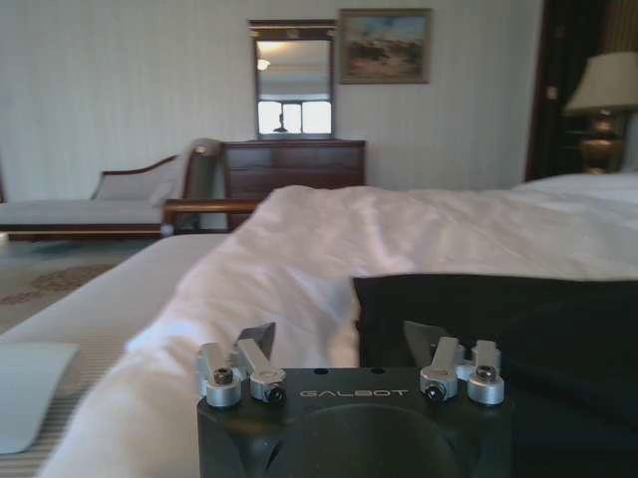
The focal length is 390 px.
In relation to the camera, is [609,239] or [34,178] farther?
[34,178]

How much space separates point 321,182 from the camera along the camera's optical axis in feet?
10.570

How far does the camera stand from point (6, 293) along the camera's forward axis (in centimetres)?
231.8

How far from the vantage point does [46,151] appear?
355.6 cm

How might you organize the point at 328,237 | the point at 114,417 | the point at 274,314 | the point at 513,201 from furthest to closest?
1. the point at 513,201
2. the point at 328,237
3. the point at 274,314
4. the point at 114,417

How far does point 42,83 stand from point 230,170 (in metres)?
1.925

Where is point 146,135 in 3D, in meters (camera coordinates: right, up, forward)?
(-1.592, 0.987, 3.564)

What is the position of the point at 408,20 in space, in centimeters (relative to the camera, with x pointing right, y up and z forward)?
(76.1, 195.7, 341.3)

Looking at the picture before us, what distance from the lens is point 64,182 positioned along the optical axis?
11.884 ft

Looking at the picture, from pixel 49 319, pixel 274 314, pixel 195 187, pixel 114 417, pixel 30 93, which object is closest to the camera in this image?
pixel 114 417

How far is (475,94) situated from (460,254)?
347.8 centimetres

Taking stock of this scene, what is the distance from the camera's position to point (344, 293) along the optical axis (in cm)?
46.9

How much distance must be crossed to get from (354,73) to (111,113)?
221.0 cm

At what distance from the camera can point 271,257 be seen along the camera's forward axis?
0.522 meters

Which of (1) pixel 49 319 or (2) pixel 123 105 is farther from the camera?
(2) pixel 123 105

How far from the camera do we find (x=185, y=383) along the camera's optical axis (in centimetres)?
23.6

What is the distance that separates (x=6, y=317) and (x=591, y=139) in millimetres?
3461

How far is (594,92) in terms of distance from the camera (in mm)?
2291

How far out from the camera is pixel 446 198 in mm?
1320

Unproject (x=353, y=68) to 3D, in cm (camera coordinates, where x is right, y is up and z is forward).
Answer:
(28.8, 156.6, 348.5)

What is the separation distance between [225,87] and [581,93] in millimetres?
2718

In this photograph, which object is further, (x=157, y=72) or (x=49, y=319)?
(x=157, y=72)

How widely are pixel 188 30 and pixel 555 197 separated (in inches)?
131.27
